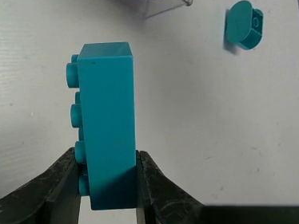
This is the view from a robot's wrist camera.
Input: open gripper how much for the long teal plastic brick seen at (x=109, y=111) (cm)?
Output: 2.4 cm
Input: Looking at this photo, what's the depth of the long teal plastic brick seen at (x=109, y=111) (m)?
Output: 0.113 m
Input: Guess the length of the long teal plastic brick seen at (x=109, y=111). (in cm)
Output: 6.7 cm
